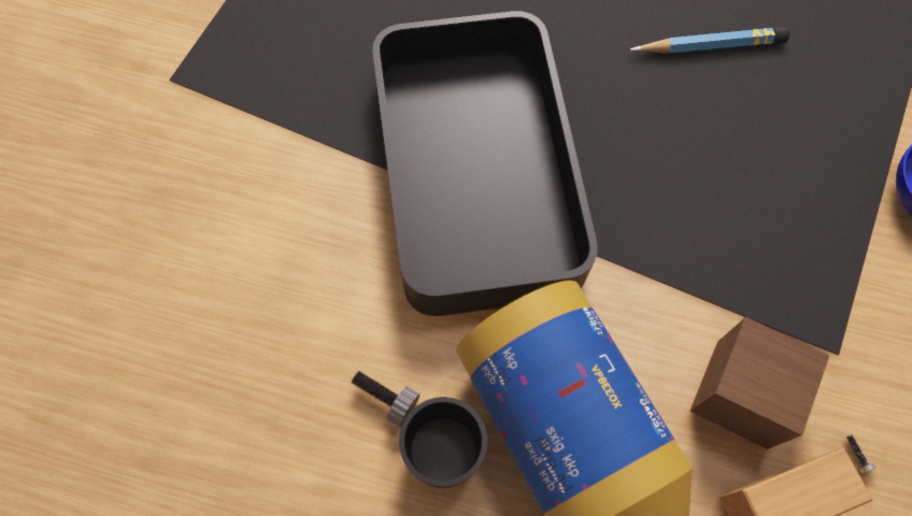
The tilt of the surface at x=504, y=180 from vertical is 90°.
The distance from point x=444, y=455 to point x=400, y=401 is 34 millimeters.
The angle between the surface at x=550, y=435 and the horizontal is 36°.
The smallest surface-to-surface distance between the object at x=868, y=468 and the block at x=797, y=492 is 17 millimeters.
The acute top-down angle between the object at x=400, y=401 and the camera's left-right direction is 31°.
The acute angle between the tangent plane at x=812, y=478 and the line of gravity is 90°.
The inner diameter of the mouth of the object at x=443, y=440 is 36 millimeters.
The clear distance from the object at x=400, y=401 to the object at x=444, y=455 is 5 millimeters.
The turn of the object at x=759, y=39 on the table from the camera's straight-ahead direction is 81°.
